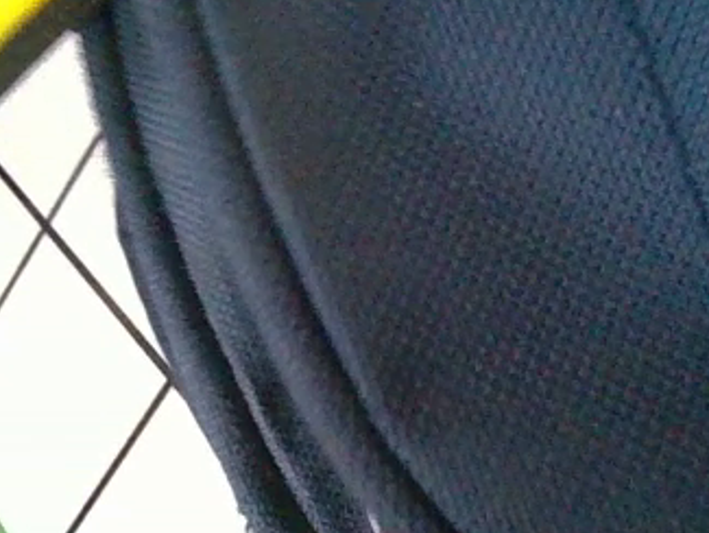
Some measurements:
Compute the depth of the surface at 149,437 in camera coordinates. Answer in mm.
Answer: 299 millimeters
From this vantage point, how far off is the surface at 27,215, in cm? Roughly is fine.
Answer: 36 centimeters
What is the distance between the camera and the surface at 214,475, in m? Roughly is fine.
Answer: 0.28 meters
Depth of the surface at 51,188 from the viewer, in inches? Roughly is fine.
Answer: 14 inches
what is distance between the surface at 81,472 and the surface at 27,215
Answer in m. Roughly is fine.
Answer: 0.11 meters
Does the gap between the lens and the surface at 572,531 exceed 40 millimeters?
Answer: Yep
